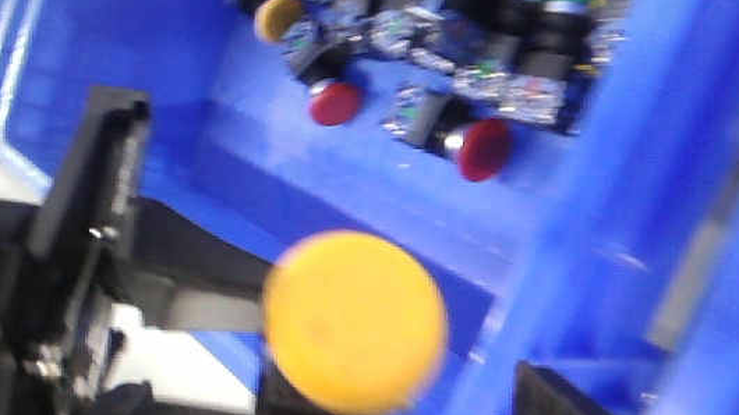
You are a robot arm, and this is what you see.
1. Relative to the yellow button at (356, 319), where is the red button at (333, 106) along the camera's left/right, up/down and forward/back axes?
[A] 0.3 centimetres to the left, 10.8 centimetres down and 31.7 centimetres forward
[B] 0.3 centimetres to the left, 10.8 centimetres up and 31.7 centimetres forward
[B]
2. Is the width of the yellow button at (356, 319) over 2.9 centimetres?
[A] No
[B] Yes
[B]
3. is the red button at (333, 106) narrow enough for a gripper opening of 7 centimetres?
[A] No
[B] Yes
[B]
